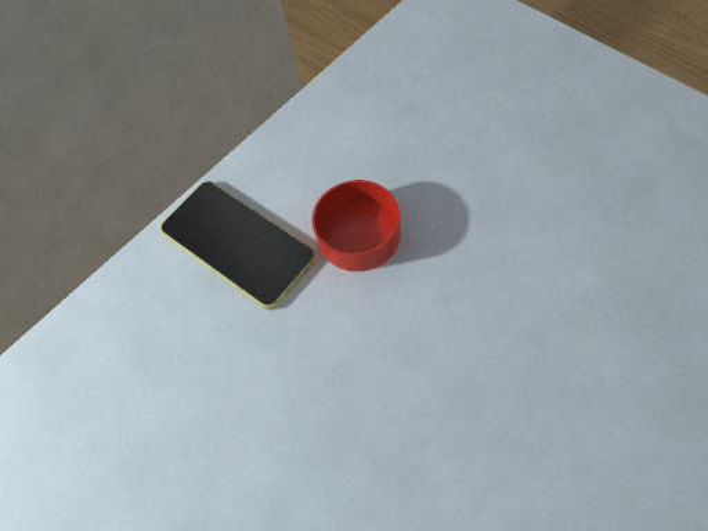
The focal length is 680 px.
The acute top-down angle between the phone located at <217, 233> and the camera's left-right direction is 38 degrees.
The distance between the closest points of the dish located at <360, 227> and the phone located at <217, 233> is 5 mm.
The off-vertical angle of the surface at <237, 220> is 90 degrees.
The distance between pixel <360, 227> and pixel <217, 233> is 130 mm.
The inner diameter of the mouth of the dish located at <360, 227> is 71 mm.
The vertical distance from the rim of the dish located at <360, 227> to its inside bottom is 29 mm.
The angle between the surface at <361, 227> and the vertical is 90 degrees.
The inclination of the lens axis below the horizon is 62 degrees.
